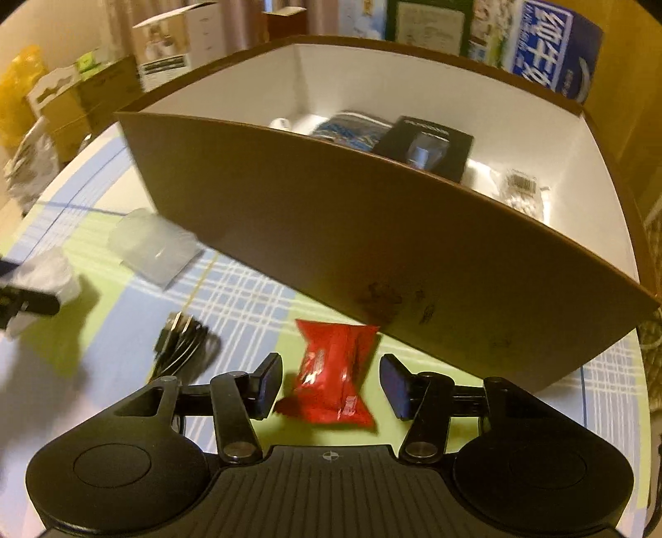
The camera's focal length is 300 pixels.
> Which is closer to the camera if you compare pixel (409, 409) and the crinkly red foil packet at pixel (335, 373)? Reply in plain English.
When pixel (409, 409) and the crinkly red foil packet at pixel (335, 373) are compared by distance to the camera, the closer is pixel (409, 409).
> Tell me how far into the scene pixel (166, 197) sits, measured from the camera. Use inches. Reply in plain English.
The distance from the camera to pixel (166, 197) is 8.4 inches.
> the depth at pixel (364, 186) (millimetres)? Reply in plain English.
Pixel (364, 186) appears at a camera distance of 111 millimetres.
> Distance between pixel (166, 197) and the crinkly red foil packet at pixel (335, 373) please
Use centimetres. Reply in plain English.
The distance separating pixel (166, 197) and the crinkly red foil packet at pixel (335, 373) is roughly 18.8 centimetres.
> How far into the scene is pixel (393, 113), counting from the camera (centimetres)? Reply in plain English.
The camera sees pixel (393, 113) at a depth of 30.9 centimetres.
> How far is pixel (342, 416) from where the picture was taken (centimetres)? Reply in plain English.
The camera sees pixel (342, 416) at a depth of 13.0 centimetres.
